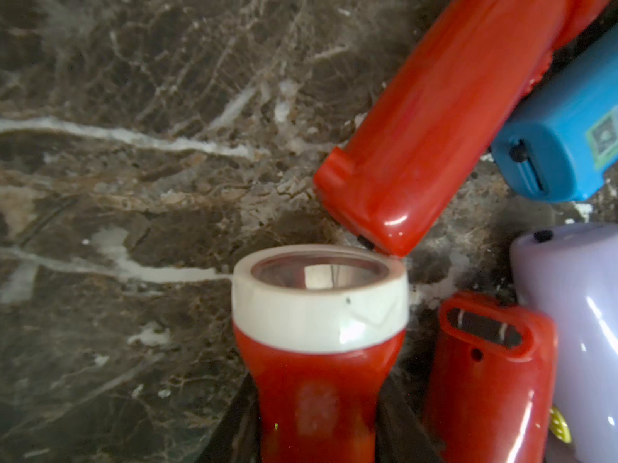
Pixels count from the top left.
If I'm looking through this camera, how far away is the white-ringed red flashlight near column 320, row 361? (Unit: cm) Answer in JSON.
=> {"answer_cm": 5}
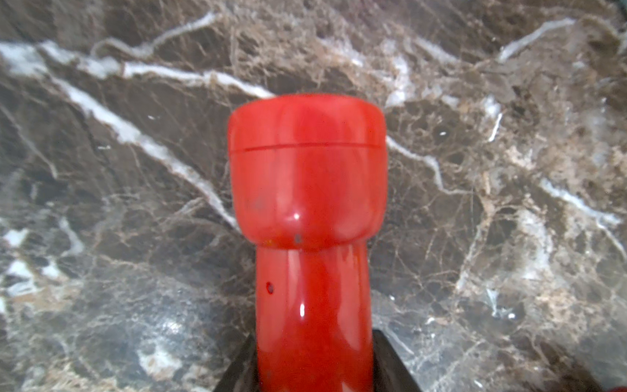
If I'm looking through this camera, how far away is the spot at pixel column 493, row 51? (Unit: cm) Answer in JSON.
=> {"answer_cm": 11}
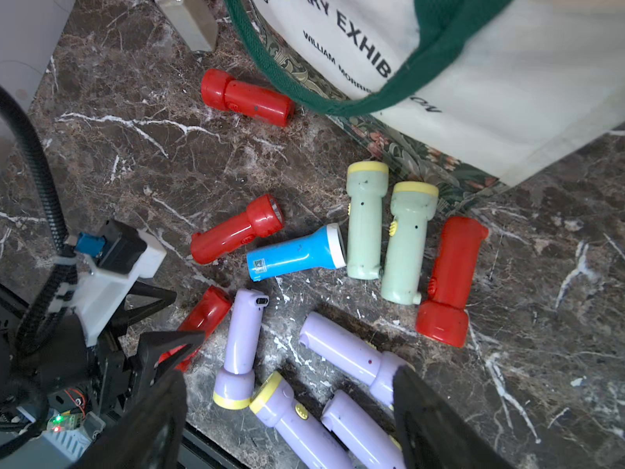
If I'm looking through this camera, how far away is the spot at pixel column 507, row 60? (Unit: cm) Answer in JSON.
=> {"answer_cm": 12}
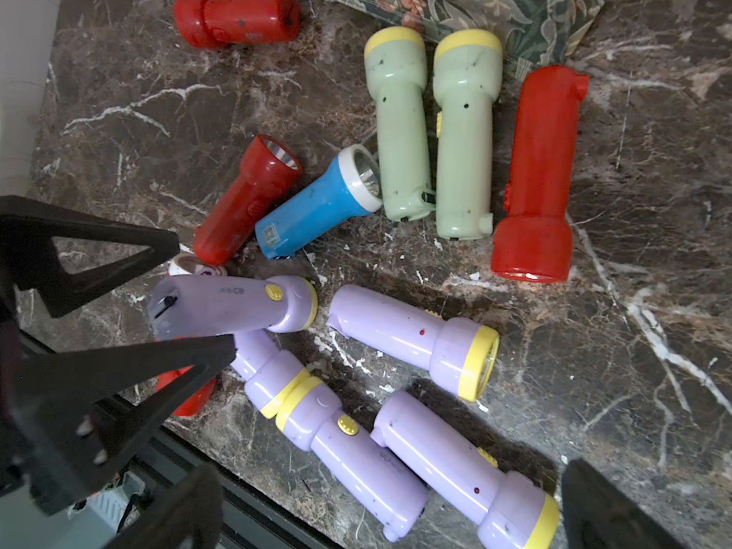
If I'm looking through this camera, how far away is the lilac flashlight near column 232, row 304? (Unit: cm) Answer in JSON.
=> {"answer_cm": 24}
